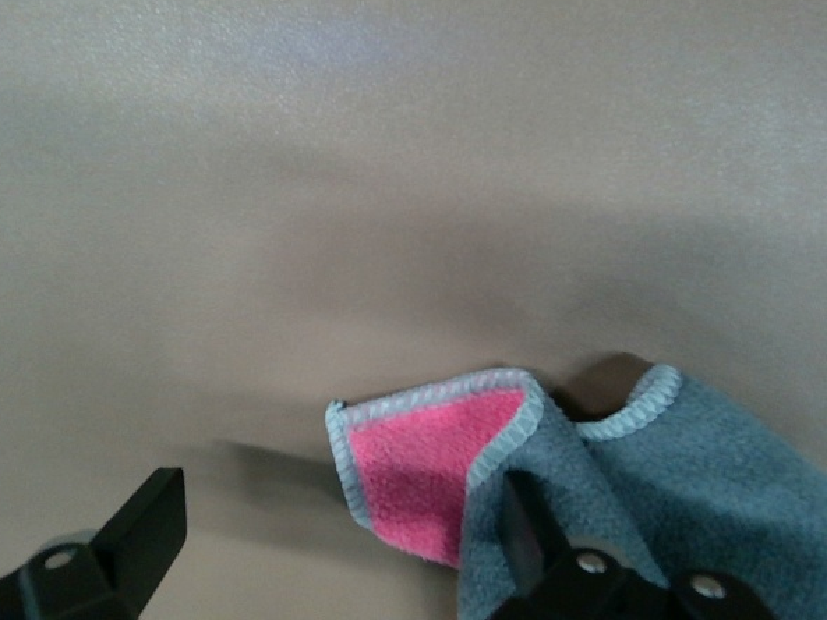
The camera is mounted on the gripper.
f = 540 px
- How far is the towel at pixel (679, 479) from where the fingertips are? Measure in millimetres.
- 92 mm.
